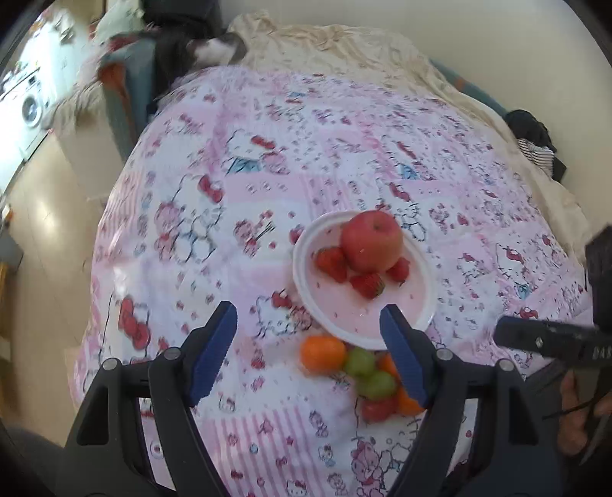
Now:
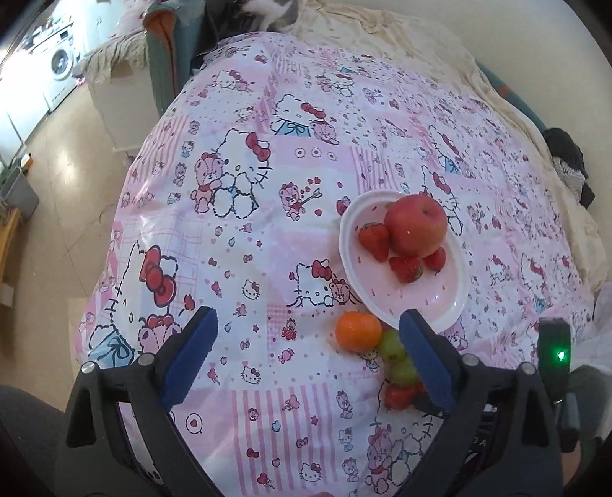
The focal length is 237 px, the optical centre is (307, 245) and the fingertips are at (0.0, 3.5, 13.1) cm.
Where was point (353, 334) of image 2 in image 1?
[318, 357]
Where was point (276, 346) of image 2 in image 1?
[247, 376]
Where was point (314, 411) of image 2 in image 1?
[288, 432]
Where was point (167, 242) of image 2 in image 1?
[138, 291]
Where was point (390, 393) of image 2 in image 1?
[366, 407]
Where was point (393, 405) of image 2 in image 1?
[371, 419]
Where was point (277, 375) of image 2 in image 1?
[250, 402]
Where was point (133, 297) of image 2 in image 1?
[115, 343]
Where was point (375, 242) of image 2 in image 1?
[331, 266]
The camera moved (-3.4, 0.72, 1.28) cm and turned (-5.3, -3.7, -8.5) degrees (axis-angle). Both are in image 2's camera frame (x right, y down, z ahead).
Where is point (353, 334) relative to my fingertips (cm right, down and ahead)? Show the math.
In image 1: (318, 357)
Lens distortion: too large to triangulate
Depth by eye ≈ 19.7 cm
Right of the camera ≈ 4.1 cm
Down from the camera ≈ 8.0 cm
From the fingertips = (right, down, depth) − fingertips = (4.1, 8.0, 19.7) − (0.0, 3.5, 13.1) = (4.1, 4.5, 6.6) cm
Would the fingertips close on that exact spot? no
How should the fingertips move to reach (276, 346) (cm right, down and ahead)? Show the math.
In image 1: (247, 376)
Lens distortion: too large to triangulate
Depth by eye ≈ 20.4 cm
Right of the camera ≈ -2.9 cm
Down from the camera ≈ 9.5 cm
From the fingertips = (right, down, depth) − fingertips = (-2.9, 9.5, 20.4) − (0.0, 3.5, 13.1) = (-2.9, 6.0, 7.3) cm
Would the fingertips close on that exact spot? no
